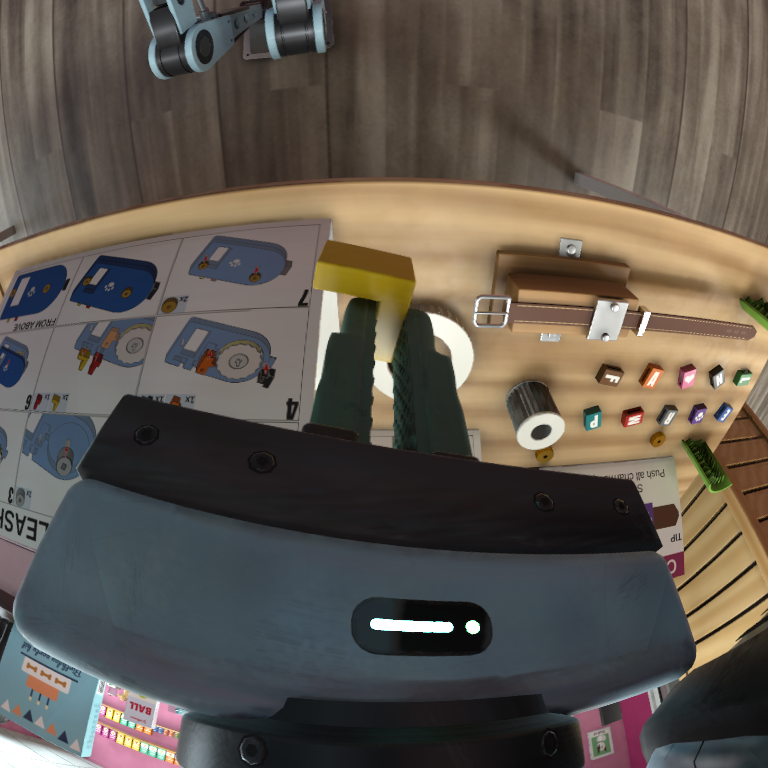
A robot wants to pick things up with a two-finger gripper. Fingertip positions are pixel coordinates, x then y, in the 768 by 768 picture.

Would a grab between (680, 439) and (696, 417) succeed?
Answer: No

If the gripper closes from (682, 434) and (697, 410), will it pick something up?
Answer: No

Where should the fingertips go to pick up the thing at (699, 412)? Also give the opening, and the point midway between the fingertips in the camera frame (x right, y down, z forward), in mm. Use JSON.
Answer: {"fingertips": [[680, 418], [712, 400]], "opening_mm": 64, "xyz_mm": [473, 38, 456]}

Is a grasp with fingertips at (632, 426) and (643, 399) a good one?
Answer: Yes

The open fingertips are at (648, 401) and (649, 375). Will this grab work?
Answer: No

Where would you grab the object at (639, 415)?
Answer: [[617, 428], [644, 400]]

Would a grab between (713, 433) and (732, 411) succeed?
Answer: No

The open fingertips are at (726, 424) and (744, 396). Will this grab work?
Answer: No

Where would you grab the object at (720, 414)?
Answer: [[711, 424], [729, 394]]

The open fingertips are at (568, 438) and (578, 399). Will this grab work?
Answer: No

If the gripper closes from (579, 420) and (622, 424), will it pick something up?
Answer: No

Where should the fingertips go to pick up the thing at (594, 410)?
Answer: [[575, 421], [605, 412]]

